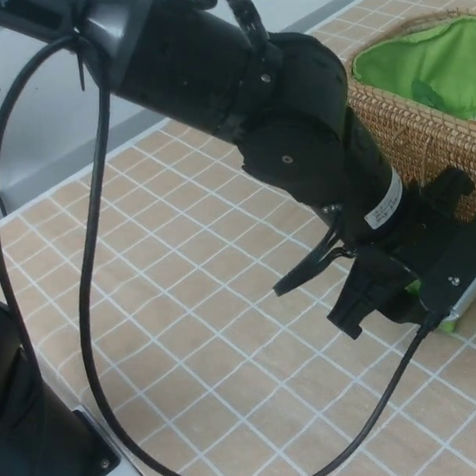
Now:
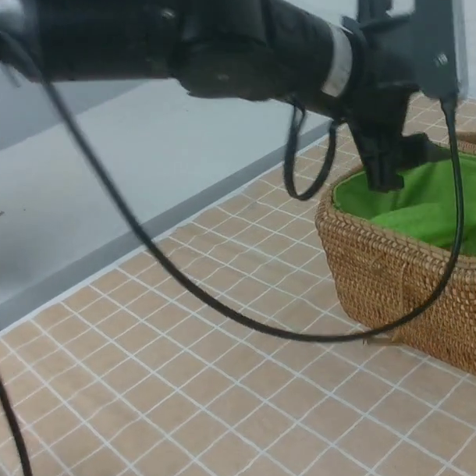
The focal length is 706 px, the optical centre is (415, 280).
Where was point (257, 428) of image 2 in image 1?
[279, 305]
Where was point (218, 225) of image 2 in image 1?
hidden
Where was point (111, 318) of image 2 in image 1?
[130, 196]
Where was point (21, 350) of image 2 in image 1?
[40, 227]
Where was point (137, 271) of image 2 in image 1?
[154, 150]
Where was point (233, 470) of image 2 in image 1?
[256, 345]
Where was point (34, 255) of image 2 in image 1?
[49, 133]
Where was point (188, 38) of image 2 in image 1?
moved
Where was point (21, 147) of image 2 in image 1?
hidden
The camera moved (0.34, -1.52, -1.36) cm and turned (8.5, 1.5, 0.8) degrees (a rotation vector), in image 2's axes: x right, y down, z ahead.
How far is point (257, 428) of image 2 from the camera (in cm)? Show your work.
Match in image 1: (279, 305)
Lens distortion: small
With the camera's turn undone = (279, 305) rotated by (-8.5, -1.5, -0.8) degrees = (258, 414)
Shift in y = 414 - 428 = -14 px
Pixels from centre = 414 - 280 = 134 px
Depth = (focal length * move down - pixels from centre * move ahead) / shift = (706 * (-1.52) - 134 * (-1.36)) / (-14) = (-1073.12 - (-182.24)) / (-14) = -890.88 / (-14) = 63.6 cm
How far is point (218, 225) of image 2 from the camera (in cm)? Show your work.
Match in image 1: hidden, so can't triangulate
Estimated depth: about 97.3 cm
